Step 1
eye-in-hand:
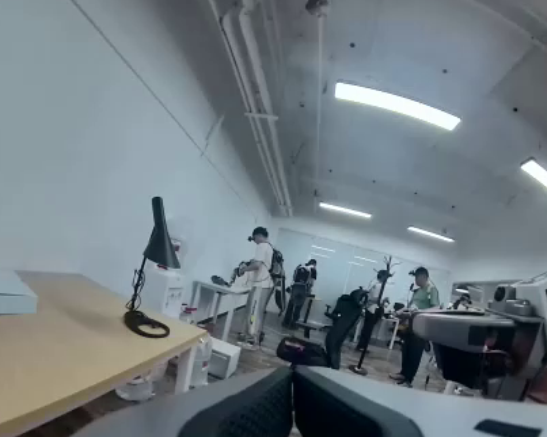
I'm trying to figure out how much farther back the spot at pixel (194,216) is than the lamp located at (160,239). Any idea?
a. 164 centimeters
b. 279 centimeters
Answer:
a
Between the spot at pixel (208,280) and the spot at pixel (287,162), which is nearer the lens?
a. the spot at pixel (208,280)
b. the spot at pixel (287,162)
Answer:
a
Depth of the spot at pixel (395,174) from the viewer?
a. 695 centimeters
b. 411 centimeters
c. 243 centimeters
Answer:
b
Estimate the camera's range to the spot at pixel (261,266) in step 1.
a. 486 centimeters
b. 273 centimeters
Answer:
b
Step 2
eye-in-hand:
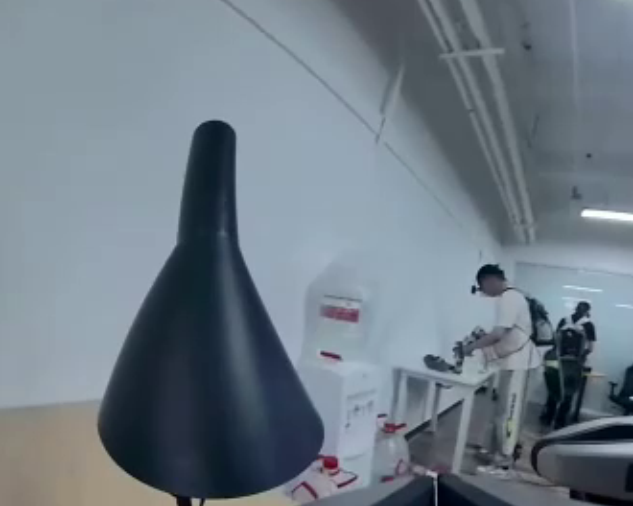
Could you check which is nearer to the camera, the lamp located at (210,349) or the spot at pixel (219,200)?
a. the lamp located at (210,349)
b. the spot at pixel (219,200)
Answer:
a
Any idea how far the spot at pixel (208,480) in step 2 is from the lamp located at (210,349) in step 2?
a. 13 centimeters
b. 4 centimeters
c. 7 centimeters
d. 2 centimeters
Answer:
c
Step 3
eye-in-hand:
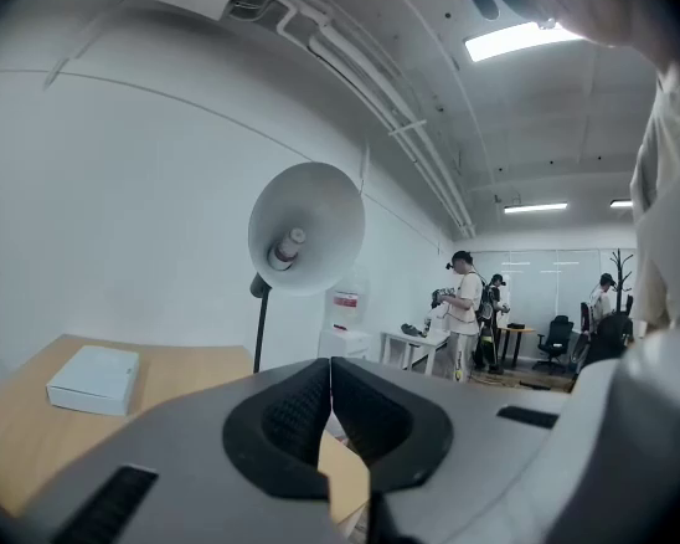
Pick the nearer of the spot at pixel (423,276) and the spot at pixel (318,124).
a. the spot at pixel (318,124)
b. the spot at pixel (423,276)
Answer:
a
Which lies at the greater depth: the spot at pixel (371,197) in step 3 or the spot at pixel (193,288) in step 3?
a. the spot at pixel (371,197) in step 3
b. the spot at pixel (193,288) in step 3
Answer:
a
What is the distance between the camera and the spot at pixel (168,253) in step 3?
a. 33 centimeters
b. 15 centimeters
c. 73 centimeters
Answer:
c
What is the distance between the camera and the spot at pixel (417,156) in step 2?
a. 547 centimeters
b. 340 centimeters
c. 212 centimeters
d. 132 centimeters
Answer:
c
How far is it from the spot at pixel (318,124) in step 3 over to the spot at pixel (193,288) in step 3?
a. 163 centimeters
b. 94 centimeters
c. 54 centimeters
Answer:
a
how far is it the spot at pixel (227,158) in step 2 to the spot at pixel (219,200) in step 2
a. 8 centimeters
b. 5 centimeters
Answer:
b
